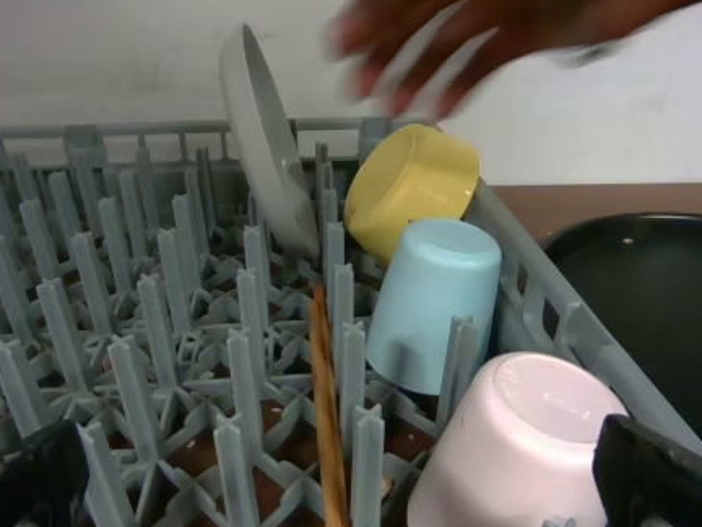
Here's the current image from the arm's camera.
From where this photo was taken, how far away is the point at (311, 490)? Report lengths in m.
Looks like 0.258 m.

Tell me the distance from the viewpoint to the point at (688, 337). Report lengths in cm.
Around 38.7 cm.

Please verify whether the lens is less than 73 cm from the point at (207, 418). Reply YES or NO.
YES

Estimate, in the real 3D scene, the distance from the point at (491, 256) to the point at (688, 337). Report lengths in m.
I get 0.209 m.

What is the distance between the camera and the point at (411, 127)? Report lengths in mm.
Roughly 405 mm from the viewpoint.

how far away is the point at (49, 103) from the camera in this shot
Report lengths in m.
The point at (49, 103) sits about 0.561 m away.

